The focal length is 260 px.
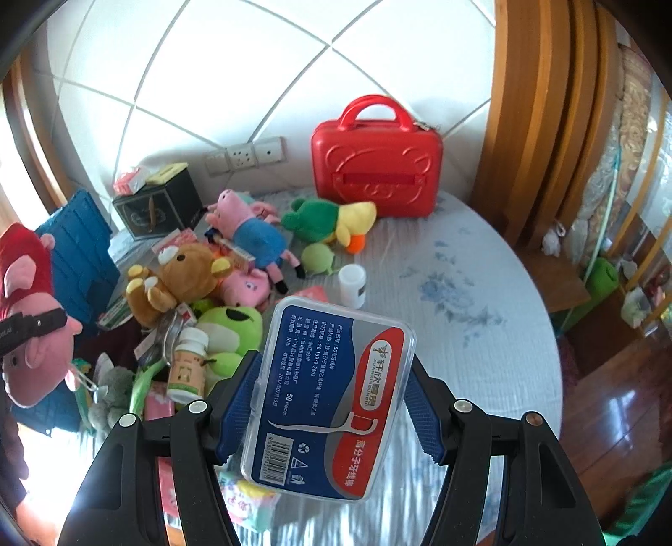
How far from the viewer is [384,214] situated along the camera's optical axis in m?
0.578

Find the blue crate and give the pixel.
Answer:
[80,251]

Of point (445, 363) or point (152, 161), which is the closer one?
point (445, 363)

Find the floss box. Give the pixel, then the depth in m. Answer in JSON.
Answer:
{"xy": [328, 398], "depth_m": 0.087}

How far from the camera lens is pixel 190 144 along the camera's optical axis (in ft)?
1.904

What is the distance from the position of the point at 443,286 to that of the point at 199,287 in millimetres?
432

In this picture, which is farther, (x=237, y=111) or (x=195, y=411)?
(x=237, y=111)

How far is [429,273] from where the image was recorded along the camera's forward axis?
490mm

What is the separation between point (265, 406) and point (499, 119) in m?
0.665

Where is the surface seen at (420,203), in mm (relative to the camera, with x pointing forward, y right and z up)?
(543, 202, 192)

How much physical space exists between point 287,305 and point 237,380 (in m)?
0.035

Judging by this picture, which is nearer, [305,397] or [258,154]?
[305,397]

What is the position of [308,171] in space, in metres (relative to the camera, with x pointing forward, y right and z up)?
(0.704, -0.067, 0.340)

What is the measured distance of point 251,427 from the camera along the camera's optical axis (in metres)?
0.084

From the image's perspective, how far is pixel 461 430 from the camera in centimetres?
6.5

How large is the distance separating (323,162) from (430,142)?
22.4cm

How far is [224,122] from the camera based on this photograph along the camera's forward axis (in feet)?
1.927

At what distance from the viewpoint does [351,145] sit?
1.485ft

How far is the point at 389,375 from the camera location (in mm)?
91
